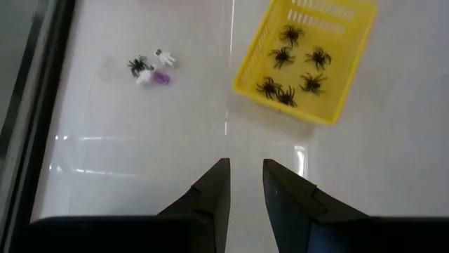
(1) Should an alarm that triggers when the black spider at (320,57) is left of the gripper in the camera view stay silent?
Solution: Yes.
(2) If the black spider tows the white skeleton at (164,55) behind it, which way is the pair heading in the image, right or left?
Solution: Right.
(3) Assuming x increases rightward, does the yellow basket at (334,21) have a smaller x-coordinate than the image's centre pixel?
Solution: No.
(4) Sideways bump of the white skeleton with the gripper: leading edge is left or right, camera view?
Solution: Left.
